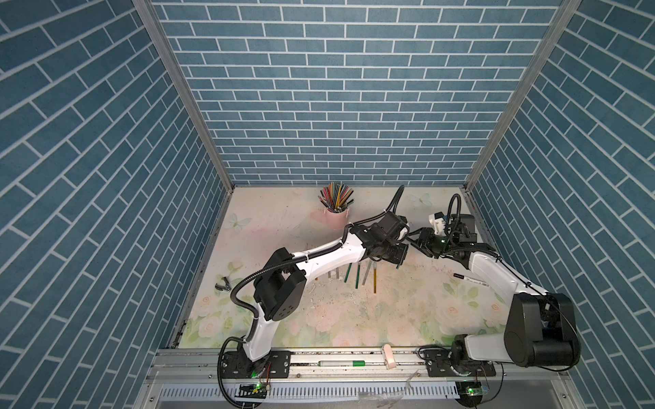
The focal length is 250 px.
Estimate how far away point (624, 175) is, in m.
0.587
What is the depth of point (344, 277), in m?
0.932
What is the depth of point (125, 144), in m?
0.660
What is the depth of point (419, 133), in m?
1.049
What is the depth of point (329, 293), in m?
0.899
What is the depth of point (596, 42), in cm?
65.9
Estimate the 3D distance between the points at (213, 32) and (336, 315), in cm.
98.5
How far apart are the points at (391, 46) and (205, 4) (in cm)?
55.7
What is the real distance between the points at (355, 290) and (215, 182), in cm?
79.0
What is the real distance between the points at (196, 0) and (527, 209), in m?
1.238
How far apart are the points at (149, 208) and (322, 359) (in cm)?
68.9
